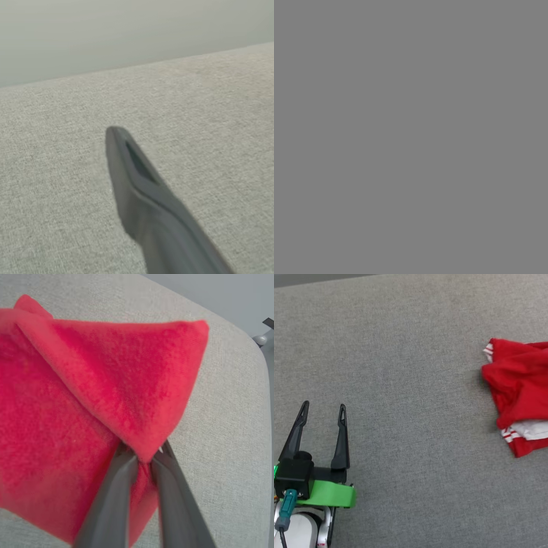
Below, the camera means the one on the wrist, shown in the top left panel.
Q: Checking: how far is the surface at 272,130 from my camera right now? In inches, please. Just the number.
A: 12.3
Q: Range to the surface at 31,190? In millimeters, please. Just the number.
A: 217
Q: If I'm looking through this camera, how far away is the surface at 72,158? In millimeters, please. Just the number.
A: 248
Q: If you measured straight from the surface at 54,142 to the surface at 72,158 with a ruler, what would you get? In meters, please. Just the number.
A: 0.025
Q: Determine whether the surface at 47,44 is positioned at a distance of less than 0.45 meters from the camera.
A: No.
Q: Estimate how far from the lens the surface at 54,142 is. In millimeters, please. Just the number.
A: 263
